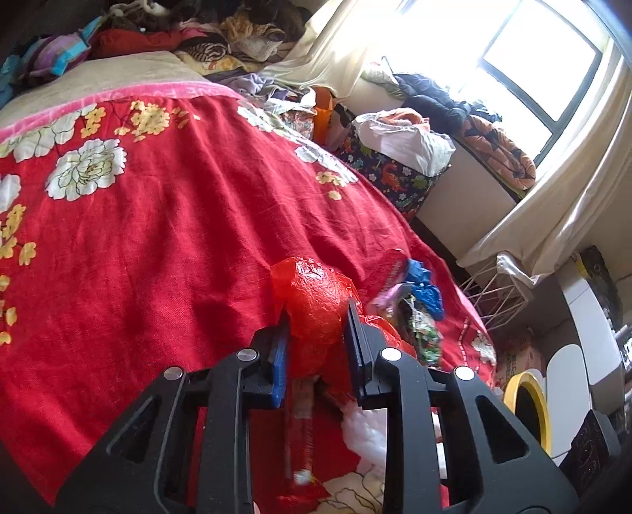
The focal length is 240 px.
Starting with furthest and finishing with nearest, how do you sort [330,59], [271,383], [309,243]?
[330,59]
[309,243]
[271,383]

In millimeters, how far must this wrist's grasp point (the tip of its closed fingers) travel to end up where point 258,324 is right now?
44

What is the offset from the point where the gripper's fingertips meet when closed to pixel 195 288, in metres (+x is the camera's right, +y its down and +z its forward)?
(-0.080, -0.010, 0.017)

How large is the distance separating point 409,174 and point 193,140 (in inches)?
37.13

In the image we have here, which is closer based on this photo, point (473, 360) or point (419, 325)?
point (419, 325)

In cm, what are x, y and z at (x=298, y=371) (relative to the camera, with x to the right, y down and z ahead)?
(-0.8, 5.5, 10.2)

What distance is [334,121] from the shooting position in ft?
4.692

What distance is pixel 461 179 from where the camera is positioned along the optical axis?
3.909ft

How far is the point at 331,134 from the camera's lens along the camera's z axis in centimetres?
146.9

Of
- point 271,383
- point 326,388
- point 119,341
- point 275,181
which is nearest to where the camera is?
point 271,383

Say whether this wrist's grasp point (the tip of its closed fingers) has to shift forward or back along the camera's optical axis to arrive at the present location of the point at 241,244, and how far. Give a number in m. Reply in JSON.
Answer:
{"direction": "forward", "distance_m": 0.046}

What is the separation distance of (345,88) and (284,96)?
53.4 centimetres

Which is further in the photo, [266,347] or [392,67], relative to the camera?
[392,67]

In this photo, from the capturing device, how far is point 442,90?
1104 millimetres

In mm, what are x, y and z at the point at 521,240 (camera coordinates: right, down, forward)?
(1111, -59, 963)

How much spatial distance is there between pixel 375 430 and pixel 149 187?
0.267 m

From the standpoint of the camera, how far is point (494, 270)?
1.069 m

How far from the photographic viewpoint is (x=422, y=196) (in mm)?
1099

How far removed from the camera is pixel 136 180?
0.622 ft

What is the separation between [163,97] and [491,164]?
4.881 ft

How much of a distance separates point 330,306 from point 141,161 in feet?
0.846

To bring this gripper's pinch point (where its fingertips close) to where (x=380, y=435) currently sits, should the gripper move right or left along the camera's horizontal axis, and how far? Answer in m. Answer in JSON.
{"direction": "right", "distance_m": 0.035}

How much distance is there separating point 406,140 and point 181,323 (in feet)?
3.445

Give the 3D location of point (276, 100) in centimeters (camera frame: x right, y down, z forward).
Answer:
(-18.5, -71.2, 97.8)

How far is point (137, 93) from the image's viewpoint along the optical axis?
308mm

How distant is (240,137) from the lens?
1.030 ft

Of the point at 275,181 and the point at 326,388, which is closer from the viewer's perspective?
the point at 326,388
